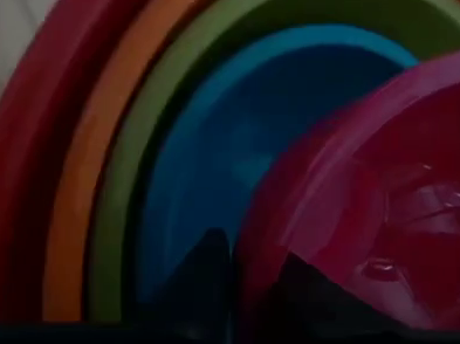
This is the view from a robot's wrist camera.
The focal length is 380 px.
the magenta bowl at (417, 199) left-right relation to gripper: Right.
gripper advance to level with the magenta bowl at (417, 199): 3.0 centimeters.
